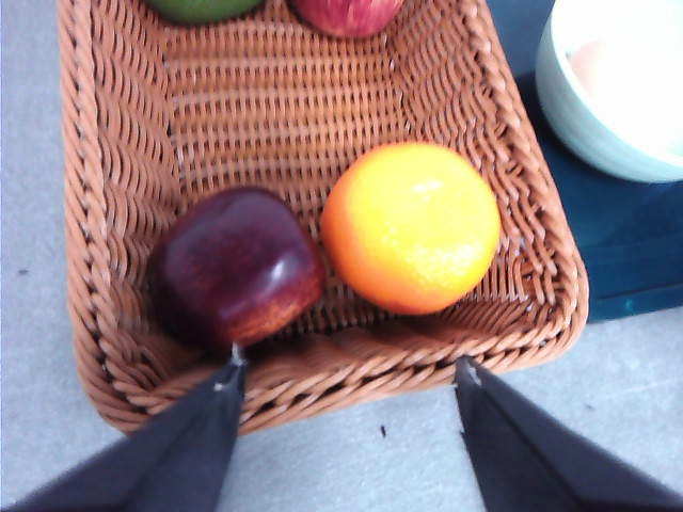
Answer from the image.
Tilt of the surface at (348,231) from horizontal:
51 degrees
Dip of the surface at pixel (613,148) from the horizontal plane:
79 degrees
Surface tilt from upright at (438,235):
79 degrees
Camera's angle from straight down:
22 degrees
